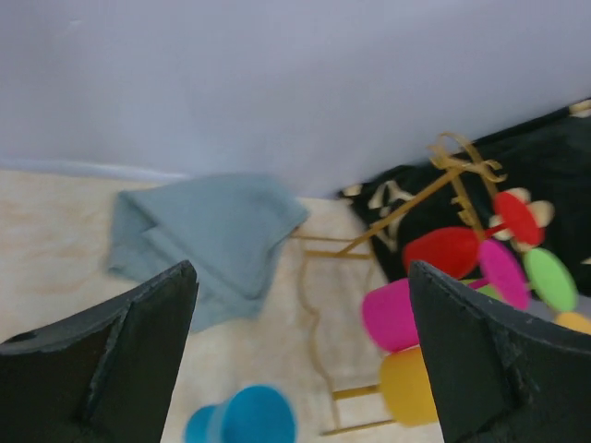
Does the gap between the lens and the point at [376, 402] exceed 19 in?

yes

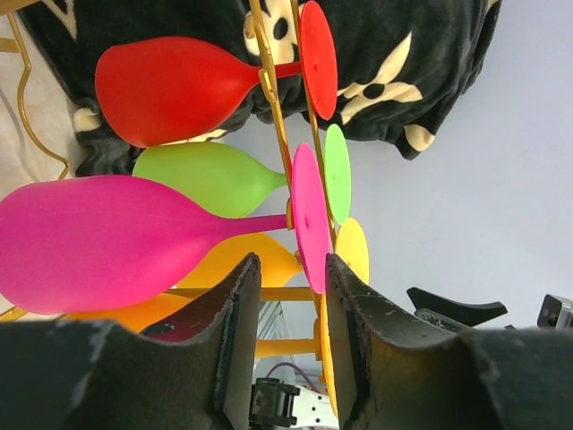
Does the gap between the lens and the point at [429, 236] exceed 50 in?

no

